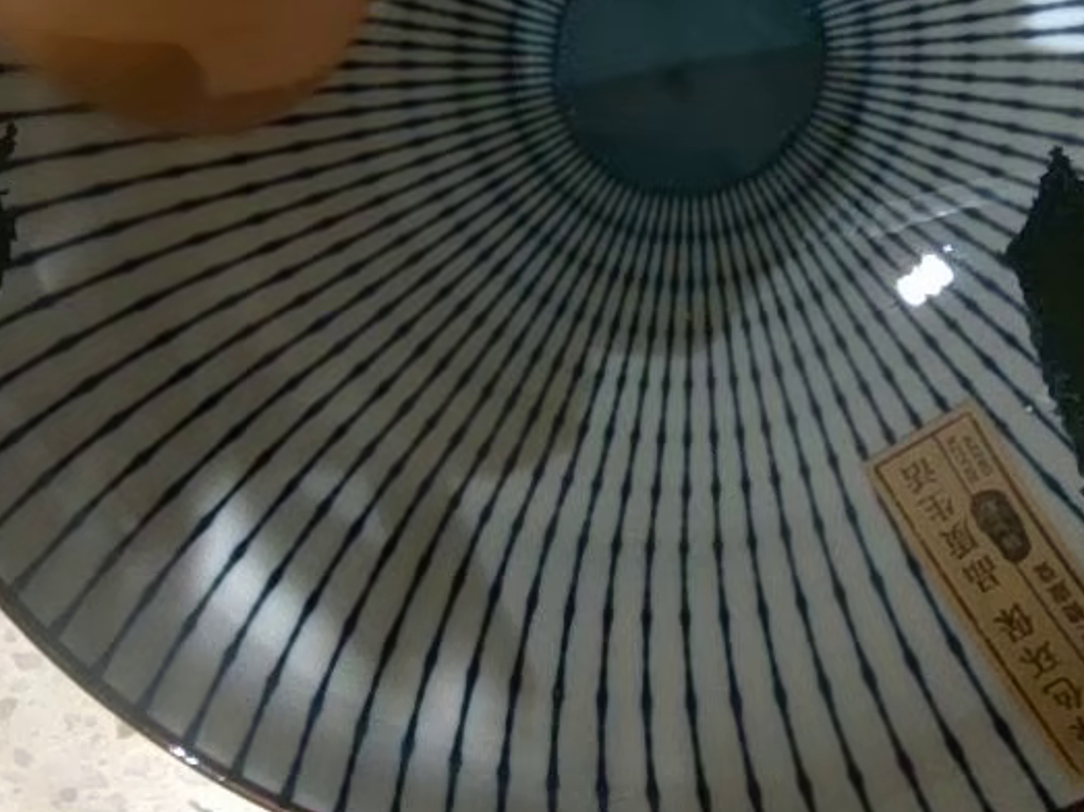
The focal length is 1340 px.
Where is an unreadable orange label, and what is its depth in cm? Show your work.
Pixel: (954, 496)
Edge pixels: (974, 630), (1071, 567)
Size in pixels = √((1071 - 974)² + (630 - 567)²) = 116 px
Physical size ≈ 1.3 cm
Distance = focal length × physical size / size in pixels = 1340 × 1.3 / 116 = 15.0 cm
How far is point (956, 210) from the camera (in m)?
0.155
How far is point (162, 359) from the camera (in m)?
0.153
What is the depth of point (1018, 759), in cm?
14.6
